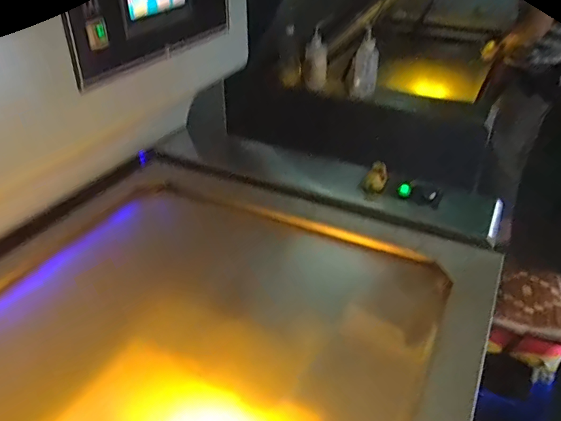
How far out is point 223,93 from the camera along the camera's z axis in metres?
1.808

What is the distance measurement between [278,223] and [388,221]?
268mm

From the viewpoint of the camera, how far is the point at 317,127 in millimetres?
1757

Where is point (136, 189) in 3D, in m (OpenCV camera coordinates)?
(-0.364, -0.054, 1.205)

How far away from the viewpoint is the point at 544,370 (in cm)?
157.0

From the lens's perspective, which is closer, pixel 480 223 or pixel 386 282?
pixel 386 282

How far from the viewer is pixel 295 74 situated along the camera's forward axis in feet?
5.505

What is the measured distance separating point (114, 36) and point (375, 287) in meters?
0.754

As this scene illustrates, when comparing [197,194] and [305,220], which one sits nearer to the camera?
[305,220]

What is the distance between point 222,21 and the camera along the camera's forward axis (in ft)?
3.400

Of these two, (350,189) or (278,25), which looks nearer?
(278,25)

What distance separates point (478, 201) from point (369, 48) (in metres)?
0.677

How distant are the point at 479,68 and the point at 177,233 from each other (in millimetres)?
1663

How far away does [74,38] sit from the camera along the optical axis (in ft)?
2.342

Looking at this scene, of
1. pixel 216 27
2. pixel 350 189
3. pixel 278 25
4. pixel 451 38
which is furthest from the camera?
pixel 451 38

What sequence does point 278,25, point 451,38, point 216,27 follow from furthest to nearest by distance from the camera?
point 451,38 > point 278,25 > point 216,27

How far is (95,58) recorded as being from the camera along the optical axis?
0.746 m

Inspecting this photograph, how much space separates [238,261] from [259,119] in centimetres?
71.6

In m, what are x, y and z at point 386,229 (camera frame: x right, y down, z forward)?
(0.234, 0.043, 1.051)

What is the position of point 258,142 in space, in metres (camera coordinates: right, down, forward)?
(-0.086, -0.266, 1.869)

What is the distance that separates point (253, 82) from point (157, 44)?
854 millimetres

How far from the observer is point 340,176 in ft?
5.647

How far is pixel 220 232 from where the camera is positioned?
126.2 centimetres
